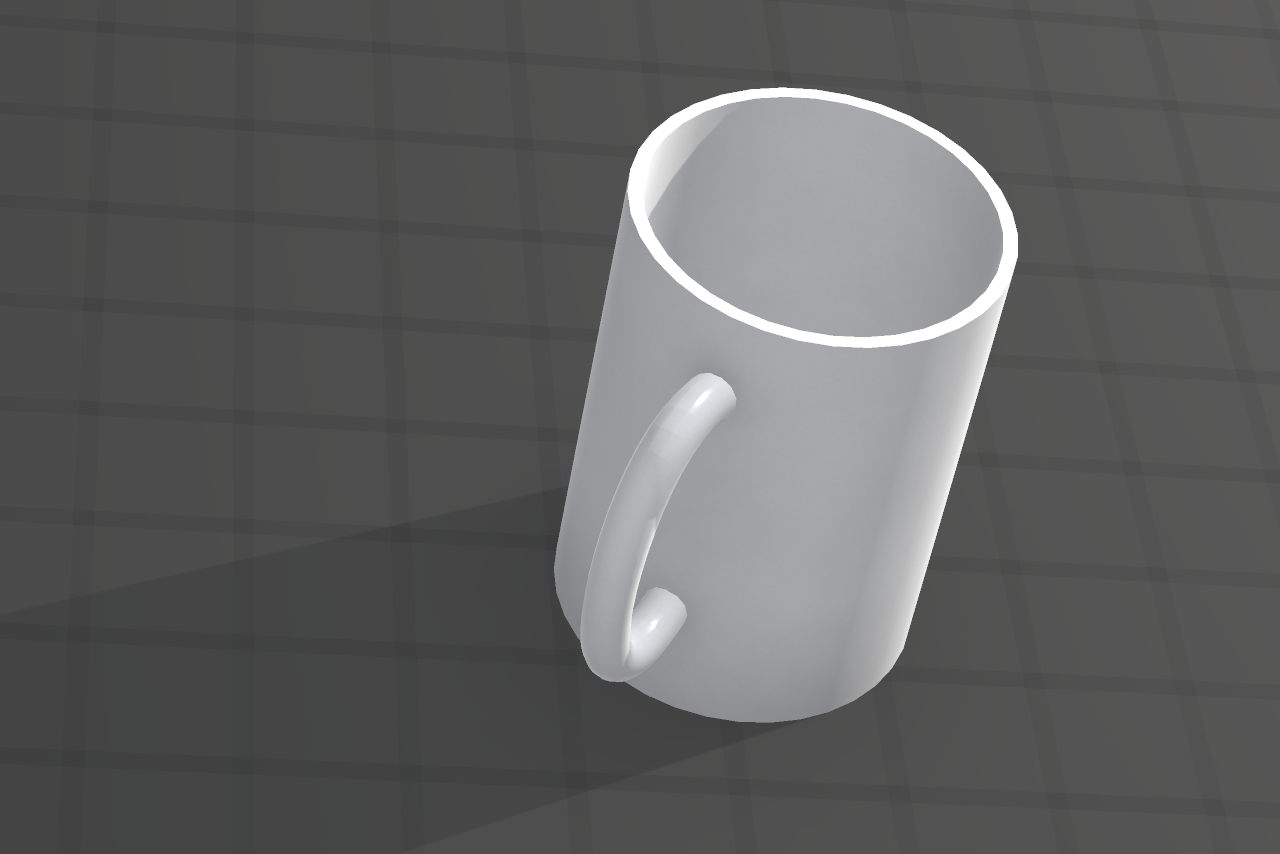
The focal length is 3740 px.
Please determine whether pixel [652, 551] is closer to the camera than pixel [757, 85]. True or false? True
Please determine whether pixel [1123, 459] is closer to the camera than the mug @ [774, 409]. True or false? False
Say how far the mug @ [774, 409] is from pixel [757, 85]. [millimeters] roughly 233 millimetres
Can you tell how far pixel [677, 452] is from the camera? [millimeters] About 706 millimetres from the camera.
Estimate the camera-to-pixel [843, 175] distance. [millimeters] Its depth is about 775 millimetres.
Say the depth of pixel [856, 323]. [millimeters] About 798 millimetres.
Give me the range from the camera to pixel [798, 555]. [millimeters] Maybe 747 millimetres.
